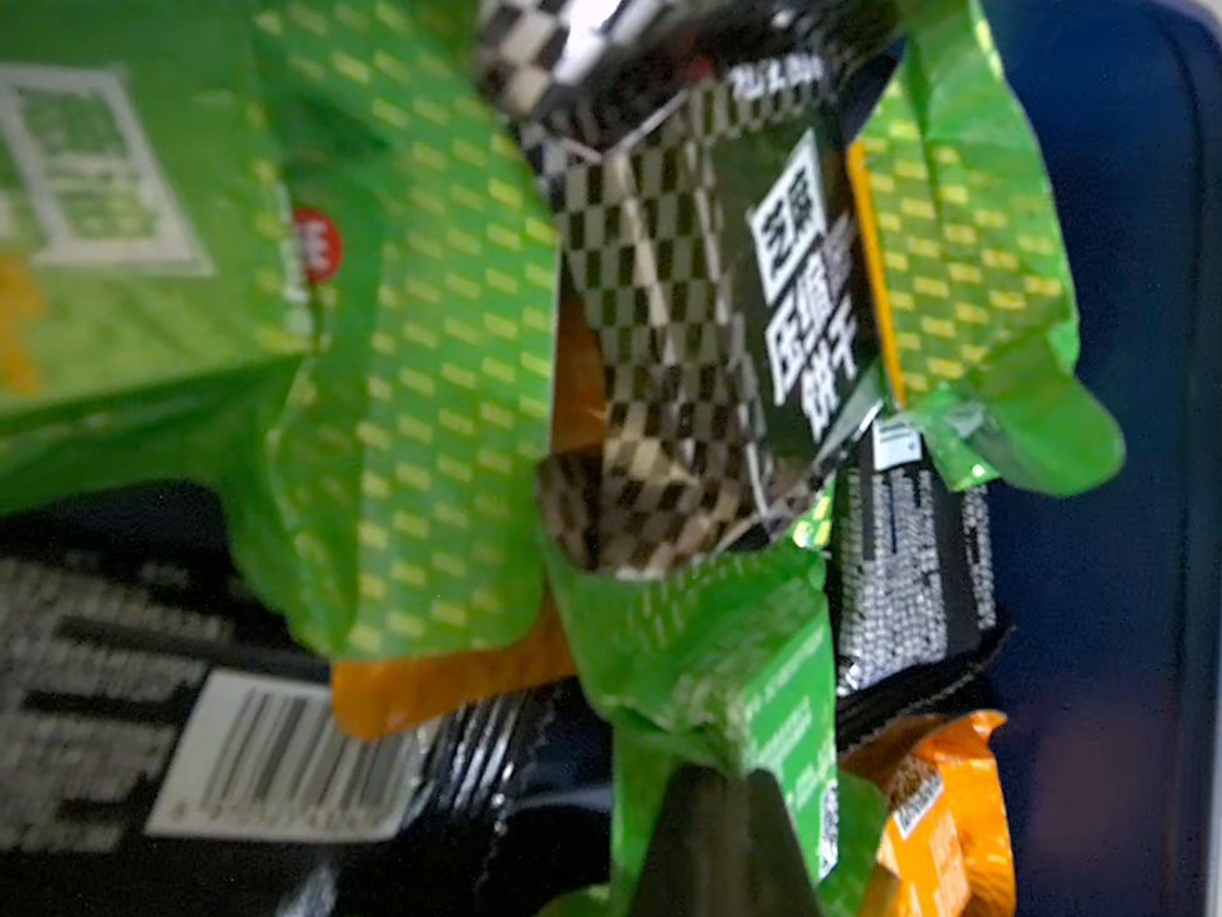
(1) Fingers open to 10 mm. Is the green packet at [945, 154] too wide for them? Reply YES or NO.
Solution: YES
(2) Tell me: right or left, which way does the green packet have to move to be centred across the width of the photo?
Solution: Left
